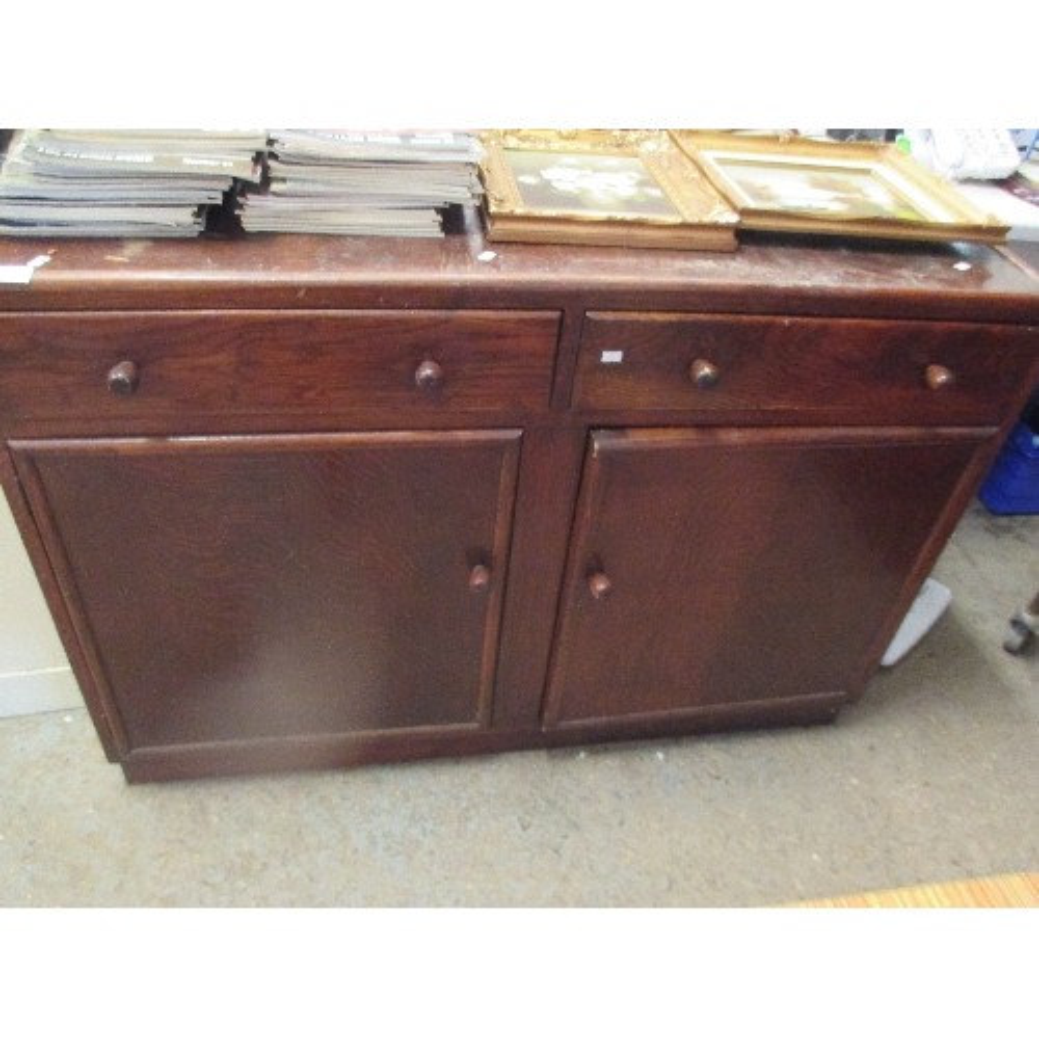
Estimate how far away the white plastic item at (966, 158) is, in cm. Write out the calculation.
Opposite edges: (897, 144), (1016, 145)
Real span ≈ 19.1 cm
Span in the image = √((1016 − 897)² + (145 − 144)²) = 119 px
Focal length ≈ 820 px
Depth = focal length × real span / span in the image = 820 × 19.1 / 119 = 131.6 cm
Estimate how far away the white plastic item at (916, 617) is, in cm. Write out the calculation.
Opposite edges: (939, 581), (888, 668)
Real span ≈ 18.4 cm
Span in the image = √((939 − 888)² + (668 − 581)²) = 101 px
Depth = focal length × real span / span in the image = 820 × 18.4 / 101 = 149.4 cm
